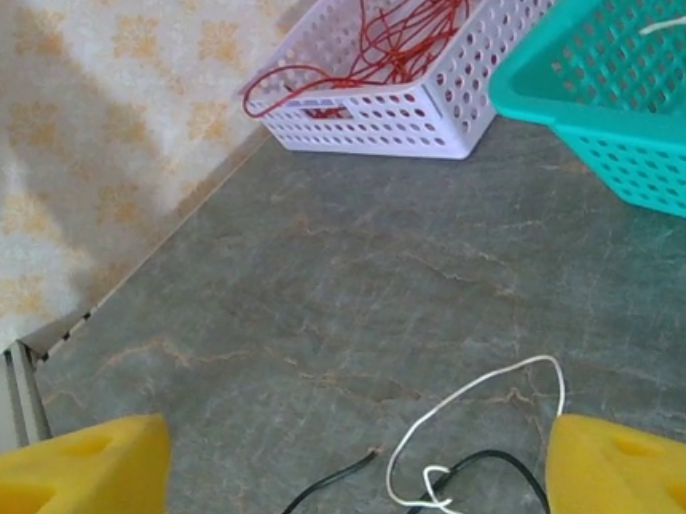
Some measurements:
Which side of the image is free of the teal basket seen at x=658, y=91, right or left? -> left
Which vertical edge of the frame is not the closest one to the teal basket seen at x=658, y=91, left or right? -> left
